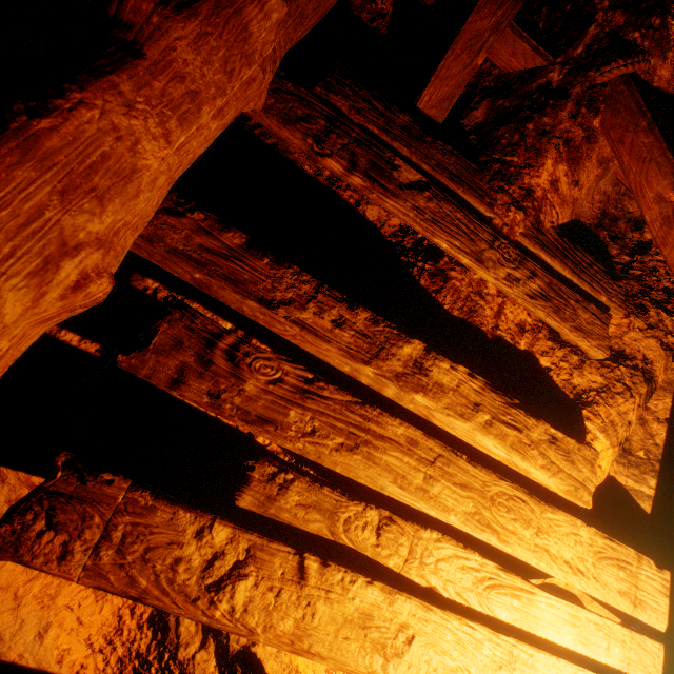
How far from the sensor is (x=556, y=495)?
5.06 feet

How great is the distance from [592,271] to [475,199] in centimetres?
77

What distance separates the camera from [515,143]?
1645 millimetres

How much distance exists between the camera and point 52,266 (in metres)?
0.71

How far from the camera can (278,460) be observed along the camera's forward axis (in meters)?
1.05

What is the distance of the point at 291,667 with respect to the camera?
4.23ft

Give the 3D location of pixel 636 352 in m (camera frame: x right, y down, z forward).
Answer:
(1.52, 0.08, 1.71)

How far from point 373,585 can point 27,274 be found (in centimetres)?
122

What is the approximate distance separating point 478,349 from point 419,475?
0.70 meters

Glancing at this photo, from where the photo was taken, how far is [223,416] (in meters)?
1.01

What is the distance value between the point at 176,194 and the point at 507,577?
68.7 inches

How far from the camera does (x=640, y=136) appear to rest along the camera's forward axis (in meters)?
1.50

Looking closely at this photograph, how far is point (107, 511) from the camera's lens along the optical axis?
2.81 ft

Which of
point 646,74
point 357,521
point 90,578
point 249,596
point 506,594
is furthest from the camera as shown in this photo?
point 646,74

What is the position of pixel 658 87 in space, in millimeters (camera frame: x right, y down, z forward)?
(1489, -1153, 1560)

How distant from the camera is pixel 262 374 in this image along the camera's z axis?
107cm

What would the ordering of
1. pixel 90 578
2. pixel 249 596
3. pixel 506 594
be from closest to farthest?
pixel 90 578
pixel 249 596
pixel 506 594

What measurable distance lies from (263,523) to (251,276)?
3.21ft

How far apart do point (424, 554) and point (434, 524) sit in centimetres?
39

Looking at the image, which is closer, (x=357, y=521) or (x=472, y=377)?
(x=357, y=521)

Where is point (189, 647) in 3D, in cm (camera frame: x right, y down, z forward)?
(-57, 120, 130)

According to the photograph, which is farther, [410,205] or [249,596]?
[410,205]

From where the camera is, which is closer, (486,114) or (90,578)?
(90,578)
